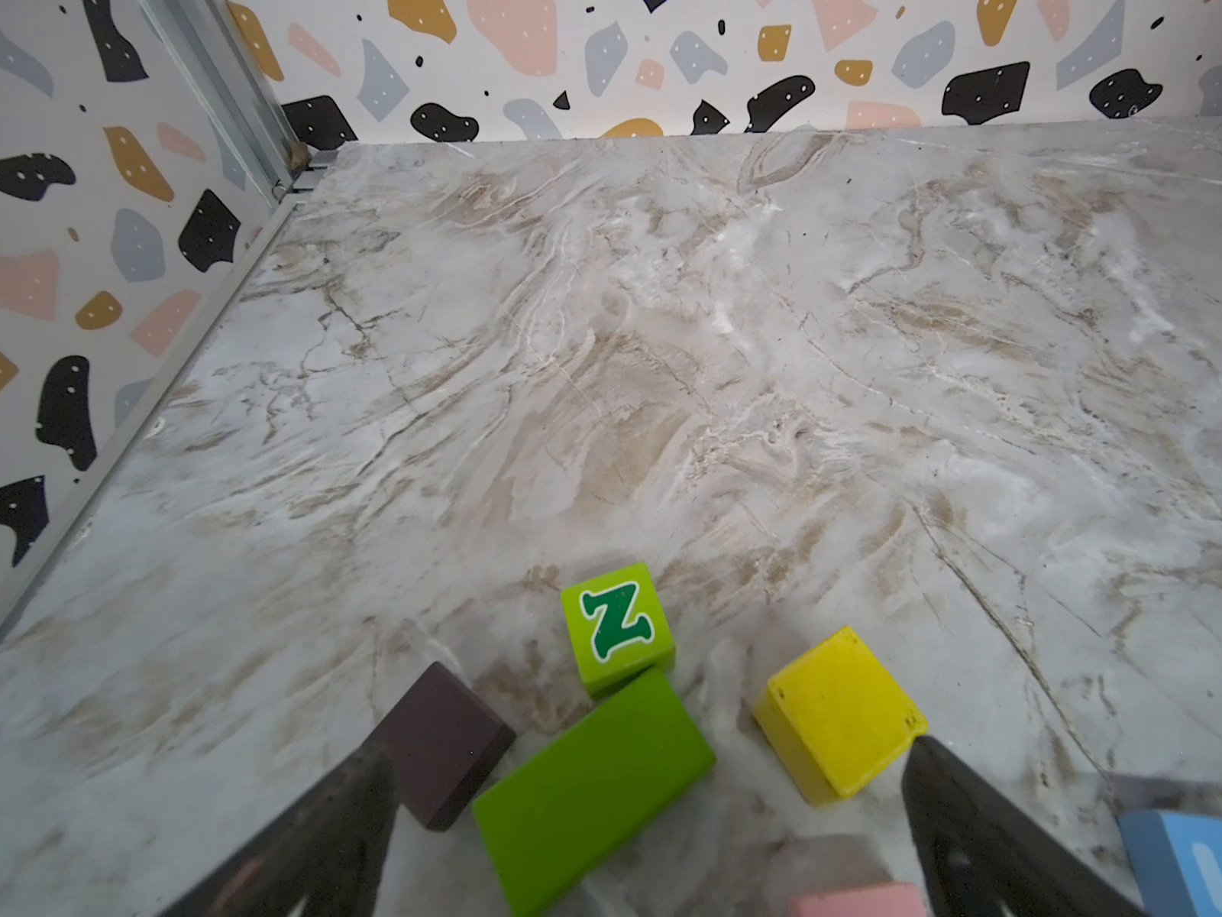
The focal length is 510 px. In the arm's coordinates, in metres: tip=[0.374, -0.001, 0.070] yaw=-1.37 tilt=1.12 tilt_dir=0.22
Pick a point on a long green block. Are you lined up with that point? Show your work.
Long green block: at (594, 793)
Where the gripper would land if lowered straight down: (655, 804)
Offset right in the image ≈ -0.016 m
Offset up in the image ≈ 0.003 m
Image right, in the arm's axes = (cos(yaw), sin(yaw)) = (cos(-1.37), sin(-1.37)) = (0.199, -0.980)
Image up, in the arm's axes = (-sin(yaw), cos(yaw)) = (0.980, 0.199)
Move = offset right × image right + offset up × image up = -0.016 × (0.199, -0.980) + 0.003 × (0.980, 0.199) = (0.000, 0.016) m
Goal = tip + move = (0.374, -0.001) + (0.000, 0.016) = (0.374, 0.015) m
Distance to move = √(0.000² + 0.016²) = 0.016 m
Lined up (within 0.02 m)? 0.016 < 0.02, so yes
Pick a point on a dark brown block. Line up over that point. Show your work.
Dark brown block: at (443, 743)
Where the gripper would land if lowered straight down: (655, 804)
Offset right in the image ≈ -0.057 m
Offset up in the image ≈ 0.014 m
Image right, in the arm's axes = (cos(yaw), sin(yaw)) = (cos(-1.37), sin(-1.37)) = (0.199, -0.980)
Image up, in the arm's axes = (-sin(yaw), cos(yaw)) = (0.980, 0.199)
Move = offset right × image right + offset up × image up = -0.057 × (0.199, -0.980) + 0.014 × (0.980, 0.199) = (0.002, 0.059) m
Goal = tip + move = (0.374, -0.001) + (0.002, 0.059) = (0.376, 0.058) m
Distance to move = √(0.002² + 0.059²) = 0.059 m
Lined up before the move (within 0.02 m)? 0.059 ≥ 0.02, so no
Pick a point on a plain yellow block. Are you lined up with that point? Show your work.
Plain yellow block: at (837, 715)
Where the gripper would land if lowered straight down: (655, 804)
Offset right in the image ≈ 0.045 m
Offset up in the image ≈ 0.015 m
Image right, in the arm's axes = (cos(yaw), sin(yaw)) = (cos(-1.37), sin(-1.37)) = (0.199, -0.980)
Image up, in the arm's axes = (-sin(yaw), cos(yaw)) = (0.980, 0.199)
Move = offset right × image right + offset up × image up = 0.045 × (0.199, -0.980) + 0.015 × (0.980, 0.199) = (0.024, -0.041) m
Goal = tip + move = (0.374, -0.001) + (0.024, -0.041) = (0.398, -0.042) m
Distance to move = √(0.024² + (-0.041)²) = 0.048 m
Lined up (within 0.02 m)? 0.048 ≥ 0.02, so no
